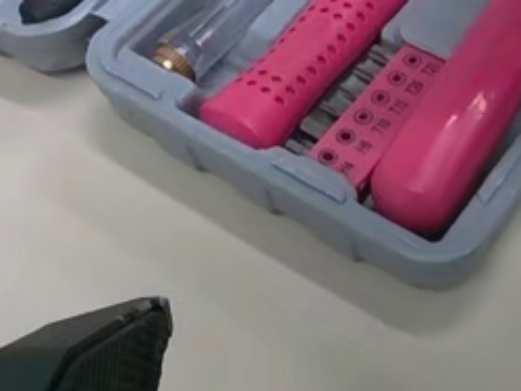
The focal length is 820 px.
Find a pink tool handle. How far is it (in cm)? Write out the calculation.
Location: (426, 175)
Edges: (452, 58), (520, 103)
Apparent size = √((520 − 452)² + (103 − 58)²) = 82 px
Real size ≈ 2.0 cm
Depth = focal length × real size / apparent size = 820 × 2.0 / 82 = 20.0 cm
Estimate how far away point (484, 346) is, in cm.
18.9
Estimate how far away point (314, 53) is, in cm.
21.3
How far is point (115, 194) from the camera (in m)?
0.213
